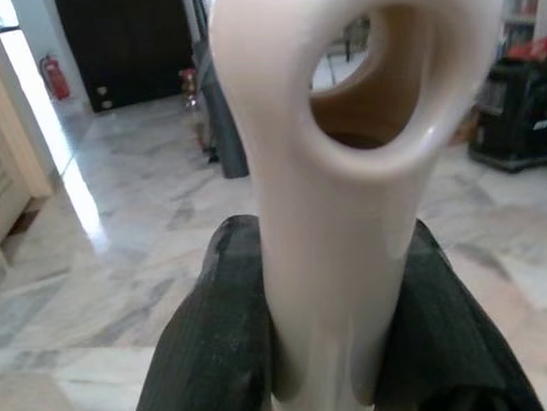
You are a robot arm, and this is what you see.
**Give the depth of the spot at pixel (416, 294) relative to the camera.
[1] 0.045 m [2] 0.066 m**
2

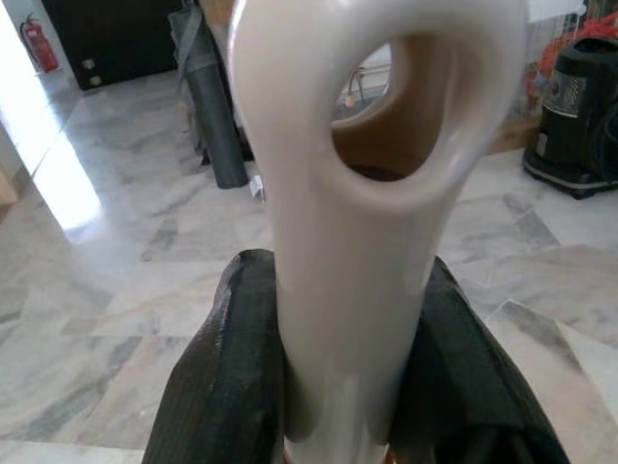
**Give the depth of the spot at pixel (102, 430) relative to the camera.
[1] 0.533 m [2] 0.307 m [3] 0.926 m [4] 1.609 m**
3

